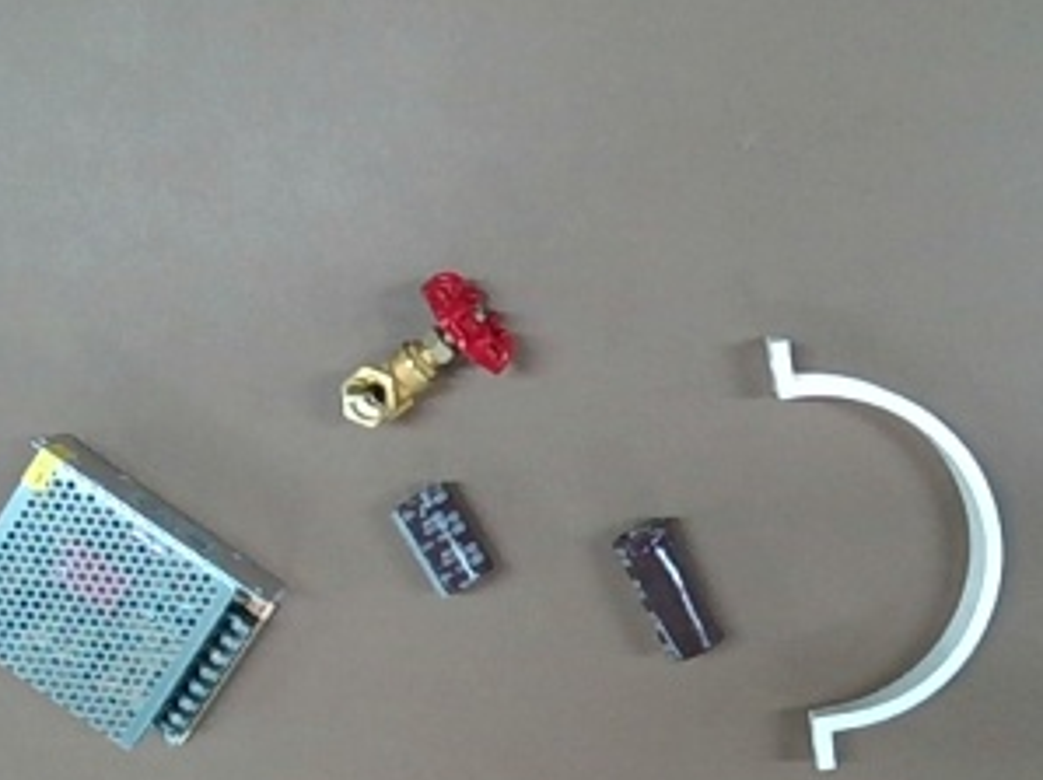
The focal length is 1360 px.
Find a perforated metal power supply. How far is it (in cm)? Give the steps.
Position in the image: (96, 592)
Endpoints: (43, 694), (168, 508)
Size in the image = √((168 - 43)² + (694 - 508)²) = 224 px
Actual size ≈ 10.6 cm
Distance = focal length × actual size / size in the image = 1360 × 10.6 / 224 = 64.4 cm
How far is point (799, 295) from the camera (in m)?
0.612
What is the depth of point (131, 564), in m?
0.615
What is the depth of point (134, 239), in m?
0.628
